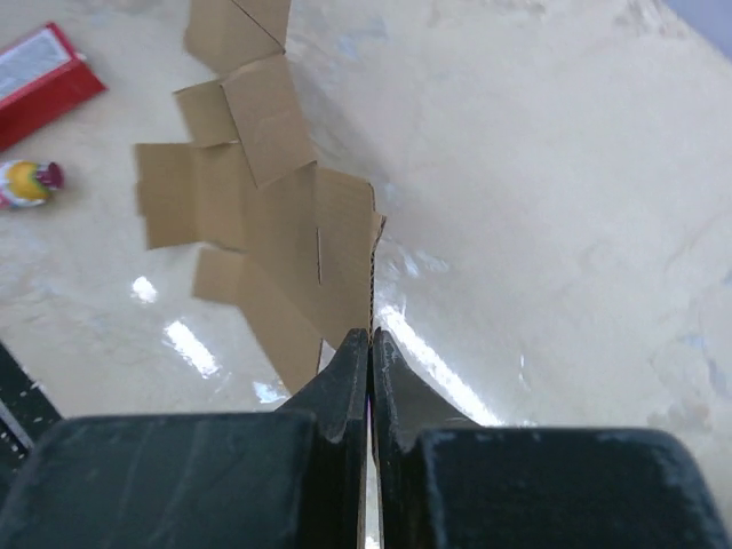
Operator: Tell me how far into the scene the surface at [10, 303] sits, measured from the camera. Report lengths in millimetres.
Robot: 395
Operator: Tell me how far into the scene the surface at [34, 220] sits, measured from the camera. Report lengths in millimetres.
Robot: 407
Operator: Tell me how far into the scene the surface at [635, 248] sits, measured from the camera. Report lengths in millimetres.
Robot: 418
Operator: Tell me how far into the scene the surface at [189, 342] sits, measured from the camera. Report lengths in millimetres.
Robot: 394
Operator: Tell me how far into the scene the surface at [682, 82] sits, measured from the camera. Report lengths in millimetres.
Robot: 447
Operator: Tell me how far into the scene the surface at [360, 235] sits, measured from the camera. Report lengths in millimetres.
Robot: 169
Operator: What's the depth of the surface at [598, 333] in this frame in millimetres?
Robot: 404
